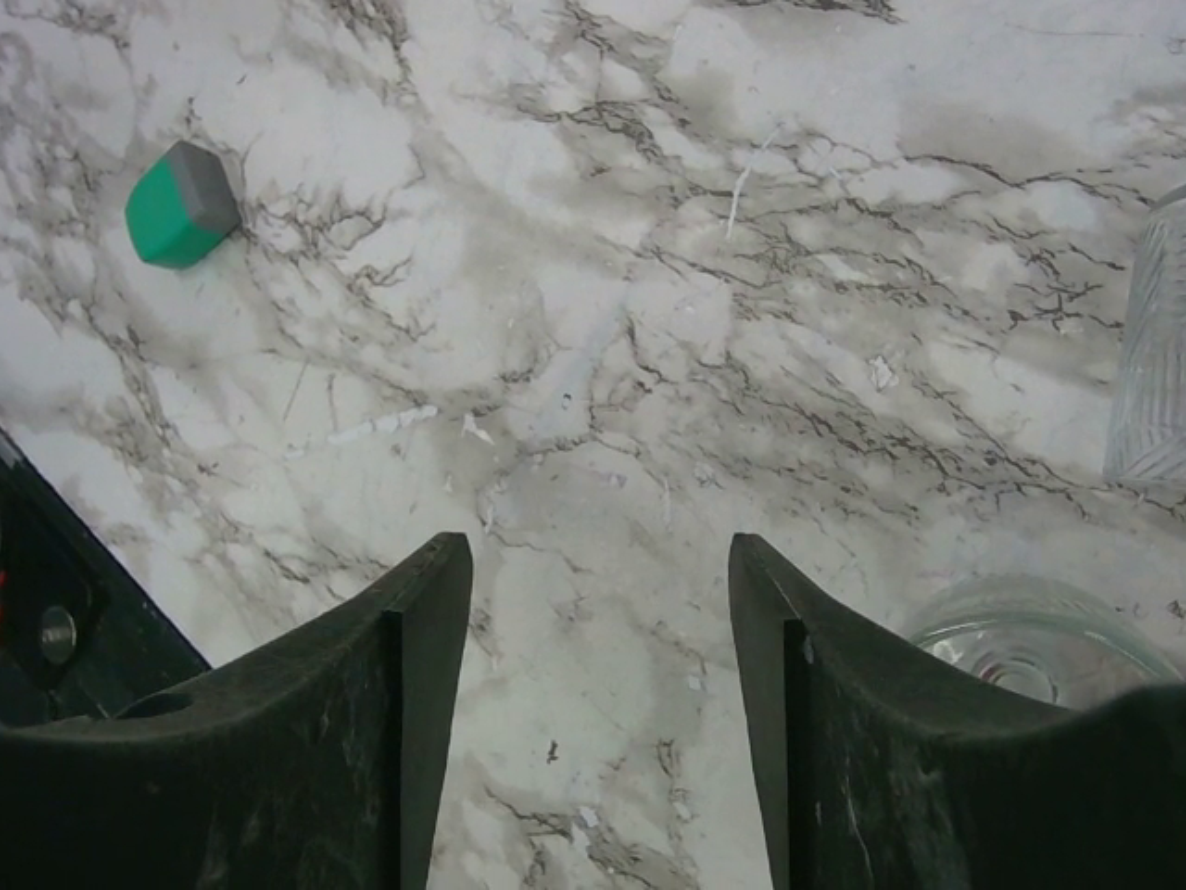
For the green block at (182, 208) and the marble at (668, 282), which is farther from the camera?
The green block is more distant.
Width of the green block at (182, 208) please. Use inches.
About 2.2 inches across.
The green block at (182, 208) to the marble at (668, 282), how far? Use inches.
Roughly 9.4 inches in a straight line.
